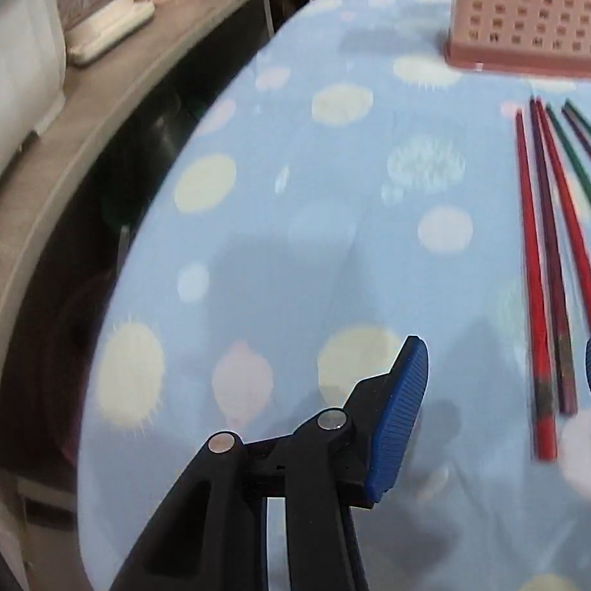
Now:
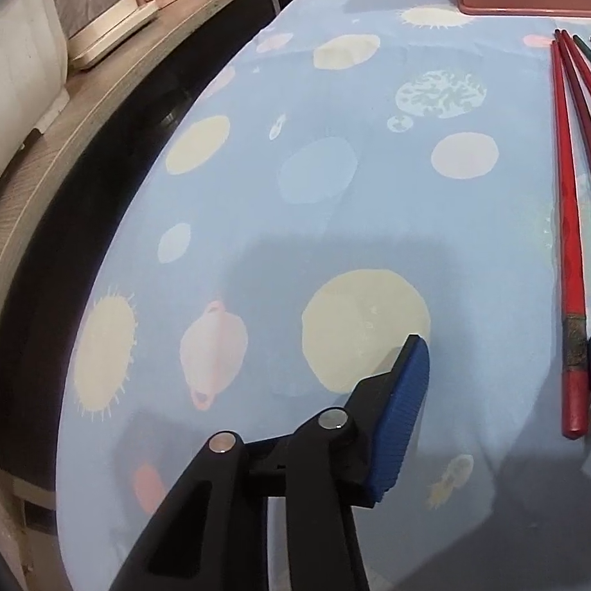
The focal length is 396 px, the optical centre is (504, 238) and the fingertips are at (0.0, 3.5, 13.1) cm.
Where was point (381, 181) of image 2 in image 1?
[377, 250]
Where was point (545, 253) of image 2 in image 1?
[504, 323]
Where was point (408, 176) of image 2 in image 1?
[399, 247]
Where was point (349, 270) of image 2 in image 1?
[353, 327]
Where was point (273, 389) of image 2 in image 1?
[290, 416]
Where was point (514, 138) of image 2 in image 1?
[487, 215]
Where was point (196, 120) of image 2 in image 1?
[201, 155]
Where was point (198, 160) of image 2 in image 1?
[209, 202]
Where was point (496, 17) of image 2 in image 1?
[478, 76]
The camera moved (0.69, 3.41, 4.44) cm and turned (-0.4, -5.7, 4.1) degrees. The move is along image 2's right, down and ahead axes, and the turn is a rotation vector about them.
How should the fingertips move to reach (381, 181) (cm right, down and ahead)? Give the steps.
Match in image 1: (377, 250)
Lens distortion: small
Corrected for the turn = (377, 250) rotated by (0.4, 5.7, -4.1) degrees = (420, 254)
Shift in y = 254 - 181 = 73 px
Pixels from centre = 254 - 238 = 16 px
Depth = (focal length · move down - pixels from centre · move ahead) / shift = (396 · 3.41 - 16 · 4.44) / 73 = (1350.36 - 71.04) / 73 = 1279.32 / 73 = 17.5 cm
Right of the camera ≈ -5.7 cm
Down from the camera ≈ -2.6 cm
Offset = (right, down, depth) - fingertips = (-5.7, -2.6, 17.5) - (0.0, 3.5, 13.1) = (-5.7, -6.1, 4.4) cm
Would the fingertips close on that exact spot? no
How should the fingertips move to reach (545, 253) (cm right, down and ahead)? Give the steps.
Match in image 1: (504, 323)
Lens distortion: small
Corrected for the turn = (504, 323) rotated by (0.4, 5.7, -4.1) degrees = (549, 319)
Shift in y = 319 - 253 = 66 px
Pixels from centre = 319 - 238 = 81 px
Depth = (focal length · move down - pixels from centre · move ahead) / shift = (396 · 3.41 - 81 · 4.44) / 66 = (1350.36 - 359.64) / 66 = 990.72 / 66 = 15.0 cm
Right of the camera = (x - centre x) · depth / focal length = (545 - 504) · 15.0 / 396 = 1.6 cm
Down from the camera = (y - centre y) · depth / focal length = (253 - 238) · 15.0 / 396 = 0.6 cm
Offset = (right, down, depth) - fingertips = (1.6, 0.6, 15.0) - (0.0, 3.5, 13.1) = (1.6, -2.9, 1.9) cm
Would the fingertips close on that exact spot? no
